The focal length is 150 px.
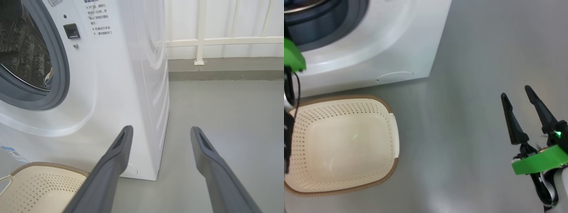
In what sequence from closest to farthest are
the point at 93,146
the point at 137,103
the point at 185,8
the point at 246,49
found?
the point at 137,103 → the point at 93,146 → the point at 185,8 → the point at 246,49

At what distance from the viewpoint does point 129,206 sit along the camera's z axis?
42.2 cm

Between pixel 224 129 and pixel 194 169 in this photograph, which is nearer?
pixel 194 169

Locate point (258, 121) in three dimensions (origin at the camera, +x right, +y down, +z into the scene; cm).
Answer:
(52.2, 6.7, 58.8)

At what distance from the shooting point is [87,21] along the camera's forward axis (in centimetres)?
20.4

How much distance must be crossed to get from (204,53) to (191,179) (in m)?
0.919

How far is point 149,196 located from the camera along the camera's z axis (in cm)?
43.1

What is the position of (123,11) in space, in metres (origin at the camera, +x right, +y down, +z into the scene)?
(-0.024, -0.126, 0.193)

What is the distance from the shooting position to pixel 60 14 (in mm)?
225

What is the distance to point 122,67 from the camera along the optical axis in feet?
0.764

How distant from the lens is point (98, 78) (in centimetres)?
26.1

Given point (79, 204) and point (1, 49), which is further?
point (1, 49)

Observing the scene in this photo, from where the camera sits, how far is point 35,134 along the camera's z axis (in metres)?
0.428

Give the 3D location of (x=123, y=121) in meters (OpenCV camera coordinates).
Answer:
(-0.038, 0.032, 0.309)

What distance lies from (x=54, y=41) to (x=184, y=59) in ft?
3.201

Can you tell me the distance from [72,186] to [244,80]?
1.055 m

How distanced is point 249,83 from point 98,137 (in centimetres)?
94.7

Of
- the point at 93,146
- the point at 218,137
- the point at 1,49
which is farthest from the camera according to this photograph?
the point at 218,137

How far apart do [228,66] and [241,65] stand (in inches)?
3.38

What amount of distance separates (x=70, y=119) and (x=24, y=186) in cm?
28.5

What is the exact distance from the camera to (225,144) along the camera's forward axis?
527 mm

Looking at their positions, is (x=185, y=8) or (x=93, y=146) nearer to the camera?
(x=93, y=146)

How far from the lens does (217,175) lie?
61 mm
